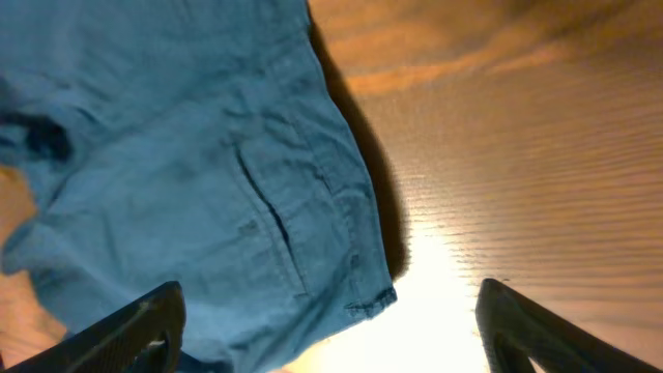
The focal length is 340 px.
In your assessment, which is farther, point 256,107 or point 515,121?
point 256,107

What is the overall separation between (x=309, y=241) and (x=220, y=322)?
12.3 cm

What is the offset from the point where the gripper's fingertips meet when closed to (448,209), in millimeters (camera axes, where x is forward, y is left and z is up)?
(140, -84, 17)

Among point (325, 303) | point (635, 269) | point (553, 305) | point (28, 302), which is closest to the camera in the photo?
point (635, 269)

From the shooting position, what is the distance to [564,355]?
61 millimetres

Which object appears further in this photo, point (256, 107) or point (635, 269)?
point (256, 107)

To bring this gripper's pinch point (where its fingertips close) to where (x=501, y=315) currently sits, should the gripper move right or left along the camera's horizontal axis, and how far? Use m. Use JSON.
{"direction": "right", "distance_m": 0.042}

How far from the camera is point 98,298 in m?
0.389

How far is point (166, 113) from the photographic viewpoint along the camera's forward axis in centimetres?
31.8

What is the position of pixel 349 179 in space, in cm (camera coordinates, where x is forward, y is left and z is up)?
(25.1, -1.6, 0.4)

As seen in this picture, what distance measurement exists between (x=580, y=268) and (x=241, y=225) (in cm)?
25.5

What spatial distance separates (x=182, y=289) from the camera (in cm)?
31.9

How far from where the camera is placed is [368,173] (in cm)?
25.1

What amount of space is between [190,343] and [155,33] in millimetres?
301

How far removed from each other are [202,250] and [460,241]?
0.745 ft

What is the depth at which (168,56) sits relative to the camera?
30.9cm

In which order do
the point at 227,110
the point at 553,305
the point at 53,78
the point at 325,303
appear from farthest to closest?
the point at 53,78 > the point at 227,110 > the point at 325,303 > the point at 553,305

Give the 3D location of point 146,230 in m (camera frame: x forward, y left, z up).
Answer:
(0.334, 0.182, -0.046)

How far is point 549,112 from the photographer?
201 millimetres

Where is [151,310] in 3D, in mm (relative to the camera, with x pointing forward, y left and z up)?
(80, 42, -30)

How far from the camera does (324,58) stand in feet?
0.825

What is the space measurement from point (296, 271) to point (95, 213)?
240 millimetres

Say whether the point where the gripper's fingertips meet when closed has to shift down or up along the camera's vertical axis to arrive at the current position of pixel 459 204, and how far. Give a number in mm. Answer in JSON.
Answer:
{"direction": "up", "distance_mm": 21}

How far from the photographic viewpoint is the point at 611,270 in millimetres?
202

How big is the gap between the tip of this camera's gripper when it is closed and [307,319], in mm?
197

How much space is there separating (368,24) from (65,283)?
453mm
